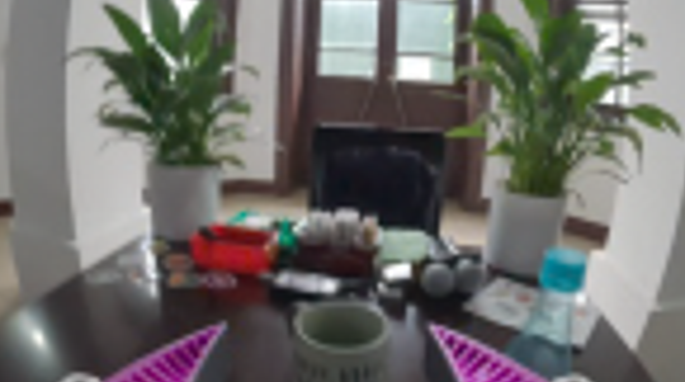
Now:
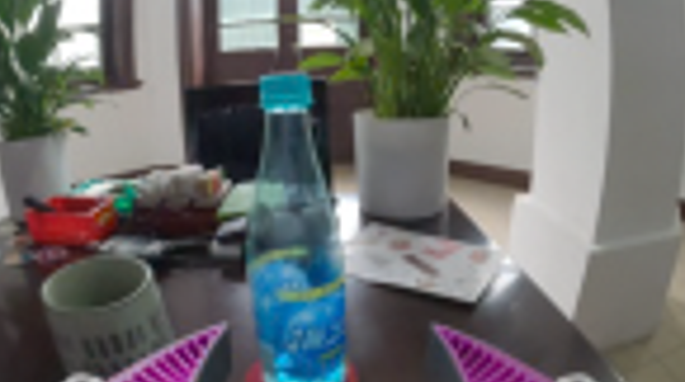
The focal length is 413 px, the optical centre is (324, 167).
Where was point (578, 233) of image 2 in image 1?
[643, 292]
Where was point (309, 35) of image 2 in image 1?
[406, 68]
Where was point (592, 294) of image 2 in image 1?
[647, 348]
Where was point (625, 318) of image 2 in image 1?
[670, 371]
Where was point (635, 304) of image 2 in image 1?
[679, 359]
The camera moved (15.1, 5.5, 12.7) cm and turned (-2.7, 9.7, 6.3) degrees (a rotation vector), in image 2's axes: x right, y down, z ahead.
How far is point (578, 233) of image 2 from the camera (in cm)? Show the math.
Match in image 1: (643, 292)
Lens distortion: too large to triangulate
Depth by eye ≈ 110.9 cm
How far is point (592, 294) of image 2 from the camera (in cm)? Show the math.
Match in image 1: (647, 348)
Lens distortion: too large to triangulate
Depth by eye ≈ 105.6 cm
